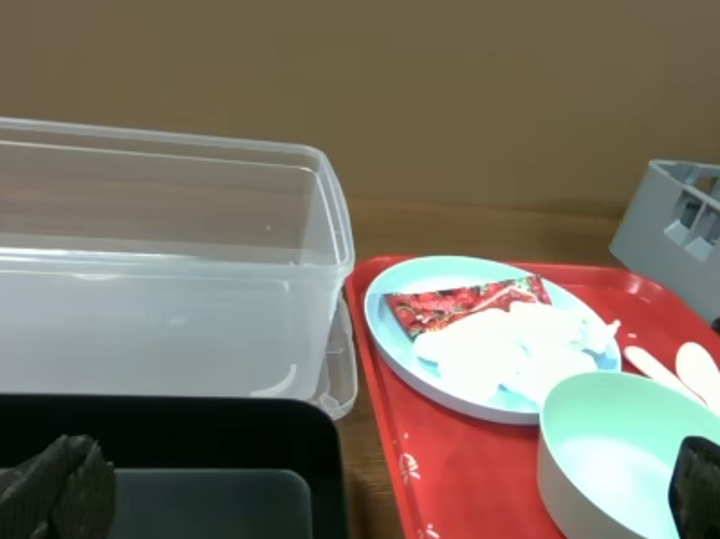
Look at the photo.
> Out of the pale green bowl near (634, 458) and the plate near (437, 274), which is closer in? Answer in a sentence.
The nearer to the camera, of the pale green bowl near (634, 458) and the plate near (437, 274), is the pale green bowl.
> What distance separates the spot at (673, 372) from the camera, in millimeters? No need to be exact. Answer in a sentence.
The picture puts the spot at (673, 372) at a depth of 420 mm.
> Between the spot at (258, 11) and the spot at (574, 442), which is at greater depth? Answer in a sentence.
In terms of distance to the camera, between the spot at (258, 11) and the spot at (574, 442) the larger belongs to the spot at (258, 11).
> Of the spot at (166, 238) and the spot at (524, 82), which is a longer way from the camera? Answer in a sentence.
When the spot at (166, 238) and the spot at (524, 82) are compared by camera distance, the farther is the spot at (524, 82).
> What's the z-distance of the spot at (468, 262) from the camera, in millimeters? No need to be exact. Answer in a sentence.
The camera is separated from the spot at (468, 262) by 486 mm.
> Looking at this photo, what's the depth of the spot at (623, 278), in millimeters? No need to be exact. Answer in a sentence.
The scene depth at the spot at (623, 278) is 520 mm.
